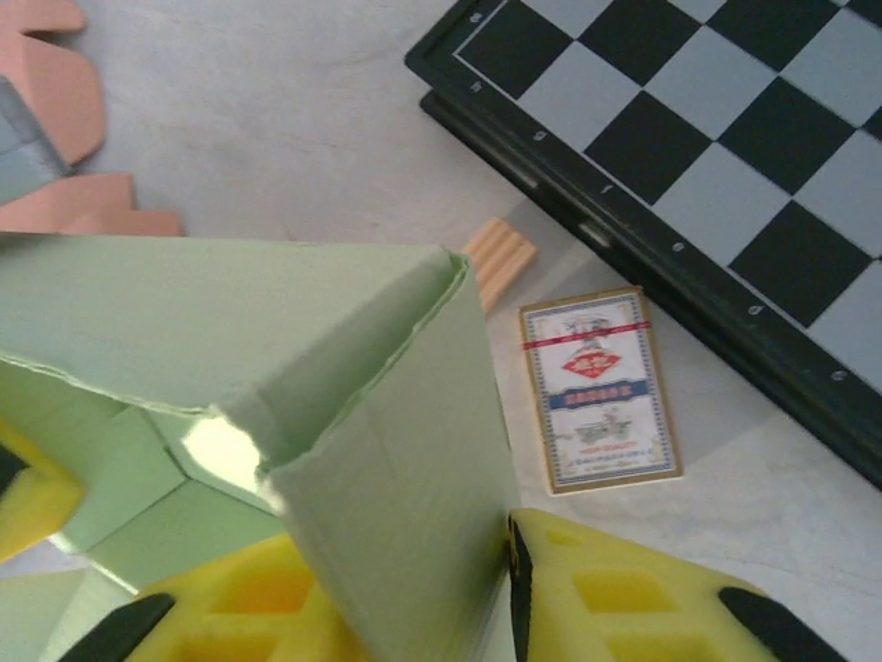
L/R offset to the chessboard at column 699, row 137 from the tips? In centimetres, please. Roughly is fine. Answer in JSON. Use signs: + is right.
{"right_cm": 11}
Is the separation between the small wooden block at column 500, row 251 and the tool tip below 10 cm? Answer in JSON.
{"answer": false}
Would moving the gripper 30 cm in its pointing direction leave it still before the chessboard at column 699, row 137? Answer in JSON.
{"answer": false}
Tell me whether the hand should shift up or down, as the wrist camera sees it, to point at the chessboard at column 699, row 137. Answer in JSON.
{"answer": "up"}
